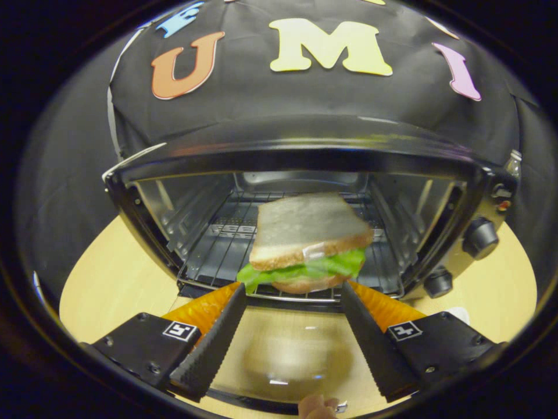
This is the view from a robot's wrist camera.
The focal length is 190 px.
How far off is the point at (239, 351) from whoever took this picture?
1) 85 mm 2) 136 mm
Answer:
2
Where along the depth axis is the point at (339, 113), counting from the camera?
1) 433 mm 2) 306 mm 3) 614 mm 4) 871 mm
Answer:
1
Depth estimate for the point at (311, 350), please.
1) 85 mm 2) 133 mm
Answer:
2
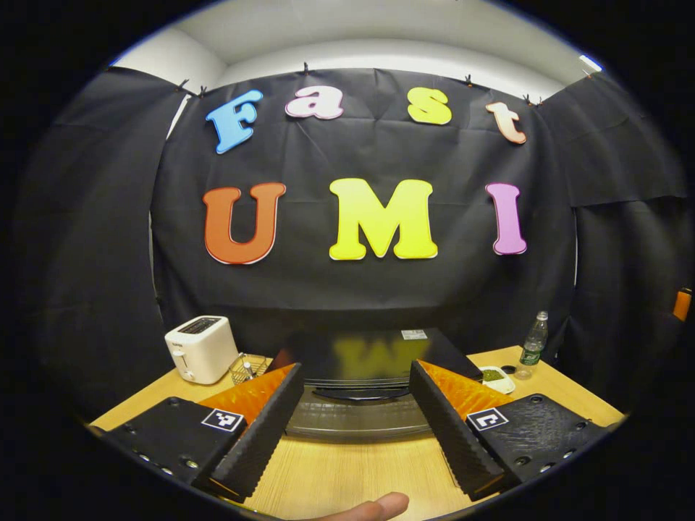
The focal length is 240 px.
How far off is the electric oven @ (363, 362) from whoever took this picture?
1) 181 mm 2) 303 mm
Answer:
2
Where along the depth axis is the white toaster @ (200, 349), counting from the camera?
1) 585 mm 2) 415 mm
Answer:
2
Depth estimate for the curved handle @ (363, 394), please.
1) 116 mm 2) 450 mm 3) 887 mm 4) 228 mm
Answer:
4
